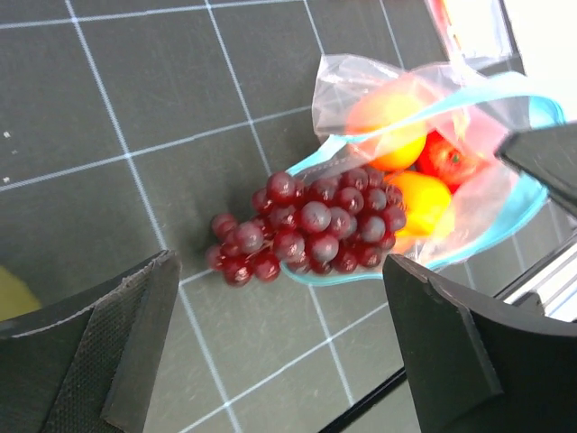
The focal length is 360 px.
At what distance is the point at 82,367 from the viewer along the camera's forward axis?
79mm

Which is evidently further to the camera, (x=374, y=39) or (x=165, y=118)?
(x=374, y=39)

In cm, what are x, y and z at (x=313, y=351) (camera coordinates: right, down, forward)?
(2.2, 12.3, 32.8)

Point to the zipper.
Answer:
(527, 90)

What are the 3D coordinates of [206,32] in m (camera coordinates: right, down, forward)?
(-0.073, -0.162, 0.308)

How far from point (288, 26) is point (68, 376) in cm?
35.3

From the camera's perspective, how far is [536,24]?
52.7 cm

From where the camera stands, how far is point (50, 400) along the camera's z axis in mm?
68

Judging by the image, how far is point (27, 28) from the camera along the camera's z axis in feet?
0.820

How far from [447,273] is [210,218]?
0.284m

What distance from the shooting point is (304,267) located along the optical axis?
0.829ft

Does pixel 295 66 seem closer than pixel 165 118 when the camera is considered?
No

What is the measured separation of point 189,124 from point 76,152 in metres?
0.088

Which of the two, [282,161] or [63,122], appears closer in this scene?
[63,122]

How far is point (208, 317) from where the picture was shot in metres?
0.289

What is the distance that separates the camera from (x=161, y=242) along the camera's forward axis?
0.278m

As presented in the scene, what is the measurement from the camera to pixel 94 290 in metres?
0.100

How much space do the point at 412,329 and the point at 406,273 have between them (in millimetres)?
19

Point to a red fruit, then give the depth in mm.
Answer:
(448, 158), 326 mm
